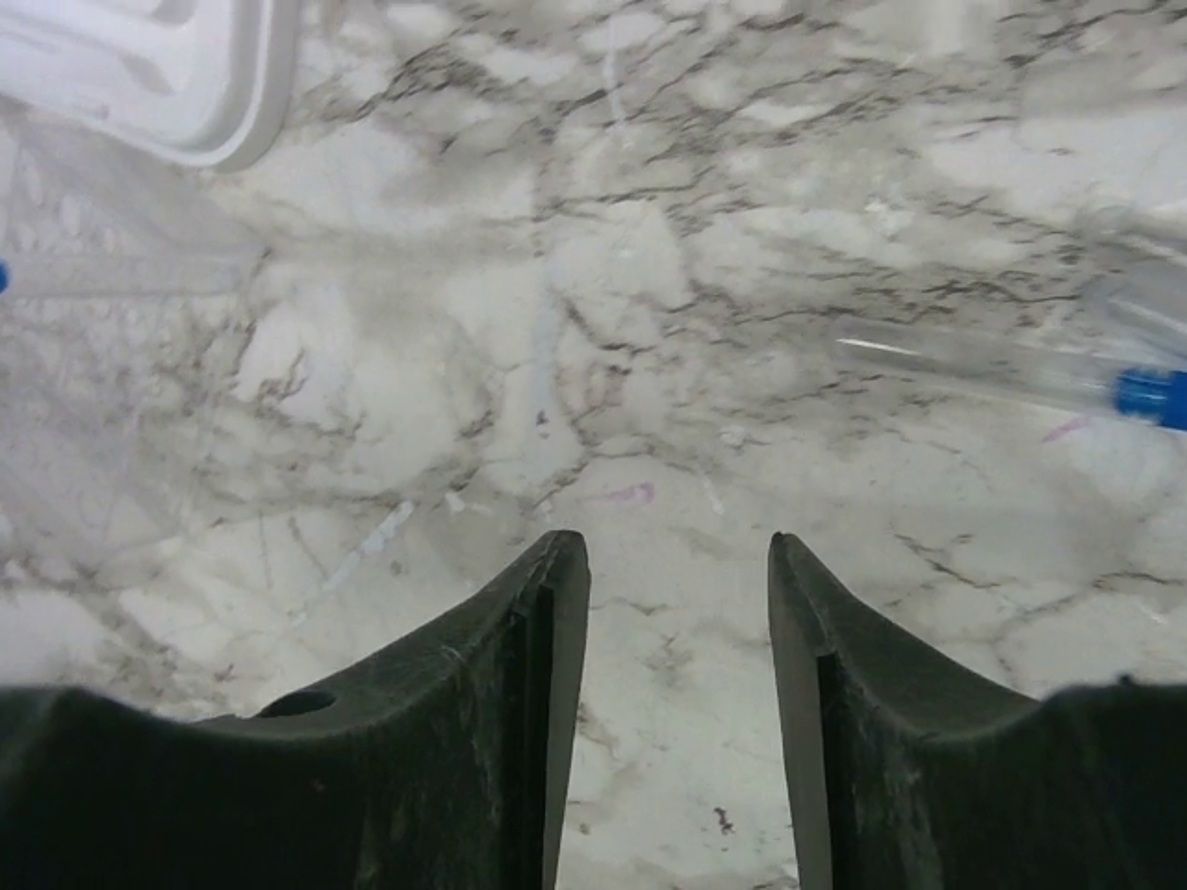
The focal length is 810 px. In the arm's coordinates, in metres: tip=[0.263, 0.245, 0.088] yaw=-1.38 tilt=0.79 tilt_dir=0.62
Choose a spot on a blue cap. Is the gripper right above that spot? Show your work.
Blue cap: at (1165, 397)
Where the gripper would land: (793, 476)
Error right in the image ≈ 0.085 m
Error up in the image ≈ 0.025 m
Image right, in the arm's axes = (cos(yaw), sin(yaw)) = (cos(-1.38), sin(-1.38)) = (0.190, -0.982)
Image up, in the arm's axes = (-sin(yaw), cos(yaw)) = (0.982, 0.190)
Move = error right × image right + error up × image up = 0.085 × (0.190, -0.982) + 0.025 × (0.982, 0.190) = (0.041, -0.079) m
Target = tip + move = (0.263, 0.245) + (0.041, -0.079) = (0.304, 0.166) m
Length of the move = √(0.041² + (-0.079)²) = 0.089 m
Lined up (within 0.02 m)? 0.089 ≥ 0.02, so no
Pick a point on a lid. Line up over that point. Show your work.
Lid: at (165, 69)
Where the gripper would land: (793, 476)
Error right in the image ≈ -0.200 m
Error up in the image ≈ 0.123 m
Image right, in the arm's axes = (cos(yaw), sin(yaw)) = (cos(-1.38), sin(-1.38)) = (0.190, -0.982)
Image up, in the arm's axes = (-sin(yaw), cos(yaw)) = (0.982, 0.190)
Move = error right × image right + error up × image up = -0.200 × (0.190, -0.982) + 0.123 × (0.982, 0.190) = (0.083, 0.220) m
Target = tip + move = (0.263, 0.245) + (0.083, 0.220) = (0.346, 0.465) m
Length of the move = √(0.083² + 0.220²) = 0.235 m
Already lined up (within 0.02 m)? 0.235 ≥ 0.02, so no
